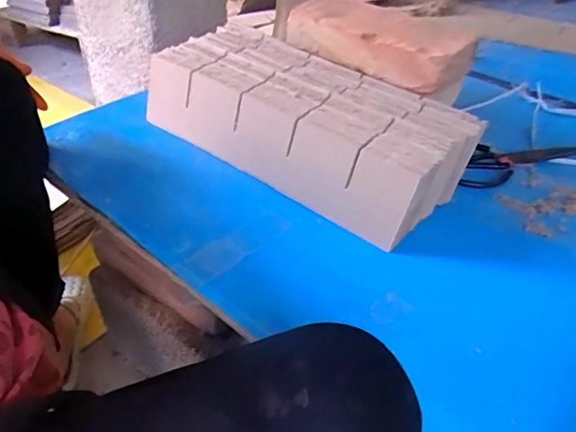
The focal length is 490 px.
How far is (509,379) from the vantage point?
45.0 centimetres

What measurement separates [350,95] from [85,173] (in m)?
0.354

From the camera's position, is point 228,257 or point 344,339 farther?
point 228,257

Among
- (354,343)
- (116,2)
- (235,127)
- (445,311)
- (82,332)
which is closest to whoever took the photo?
(354,343)

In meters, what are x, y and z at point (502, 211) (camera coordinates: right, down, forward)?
(0.269, -0.005, 0.647)

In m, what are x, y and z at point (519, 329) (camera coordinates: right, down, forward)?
(0.222, 0.110, 0.487)

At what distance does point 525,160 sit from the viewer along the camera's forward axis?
0.728 meters

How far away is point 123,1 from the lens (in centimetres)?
86.0

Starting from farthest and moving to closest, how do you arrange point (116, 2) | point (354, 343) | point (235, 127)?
point (116, 2), point (235, 127), point (354, 343)

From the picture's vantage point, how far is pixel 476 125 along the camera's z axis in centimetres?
61.1

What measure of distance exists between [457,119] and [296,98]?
0.198 meters

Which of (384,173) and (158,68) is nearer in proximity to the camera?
(384,173)

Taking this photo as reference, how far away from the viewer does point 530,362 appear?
0.461 metres

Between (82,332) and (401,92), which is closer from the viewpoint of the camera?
(401,92)

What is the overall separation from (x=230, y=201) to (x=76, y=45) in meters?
1.348

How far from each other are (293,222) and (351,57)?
10.08 inches

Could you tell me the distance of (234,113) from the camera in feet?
2.138

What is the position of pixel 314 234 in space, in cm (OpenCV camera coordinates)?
(3.0, 2.2, 58.4)

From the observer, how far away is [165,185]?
2.090ft

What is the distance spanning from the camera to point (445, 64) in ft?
2.102

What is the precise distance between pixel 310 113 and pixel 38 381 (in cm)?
42.1

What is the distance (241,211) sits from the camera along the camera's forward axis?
0.607 m

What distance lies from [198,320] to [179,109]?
304mm
